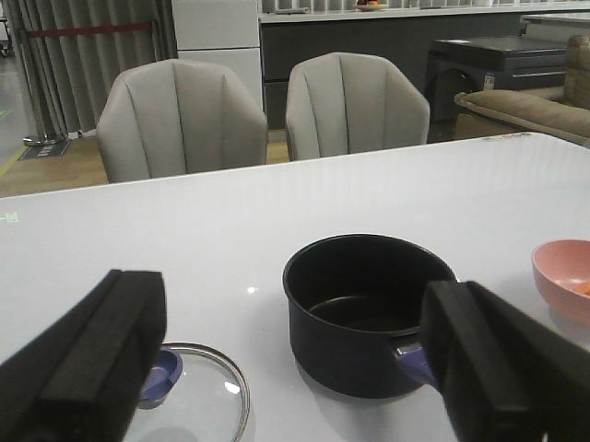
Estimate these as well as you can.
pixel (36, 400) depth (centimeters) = 6.8
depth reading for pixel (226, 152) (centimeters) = 138.8
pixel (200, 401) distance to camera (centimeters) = 42.9
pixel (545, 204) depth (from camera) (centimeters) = 78.1
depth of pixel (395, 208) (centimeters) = 78.2
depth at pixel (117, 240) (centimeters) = 70.5
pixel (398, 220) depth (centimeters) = 74.3
